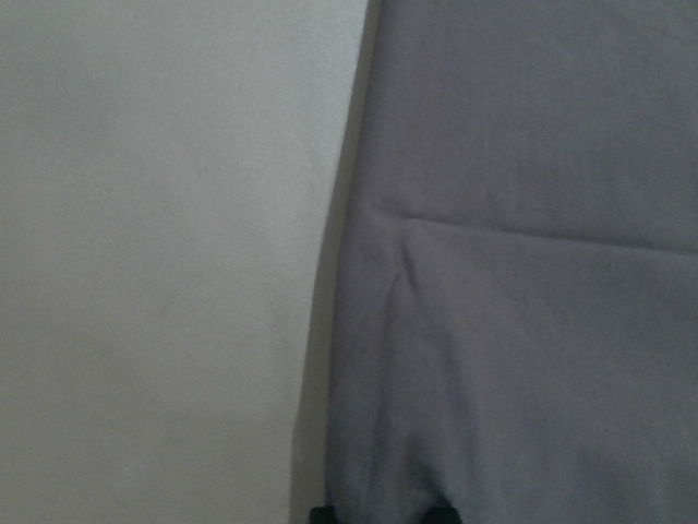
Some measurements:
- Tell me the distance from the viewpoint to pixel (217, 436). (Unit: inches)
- about 6.0 in
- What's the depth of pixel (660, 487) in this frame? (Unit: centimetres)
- about 18.8 cm
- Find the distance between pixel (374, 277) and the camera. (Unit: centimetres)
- about 17.0 cm
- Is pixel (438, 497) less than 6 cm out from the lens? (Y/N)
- N
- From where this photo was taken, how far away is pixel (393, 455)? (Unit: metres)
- about 0.158 m
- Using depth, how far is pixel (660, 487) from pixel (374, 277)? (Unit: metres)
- about 0.135 m
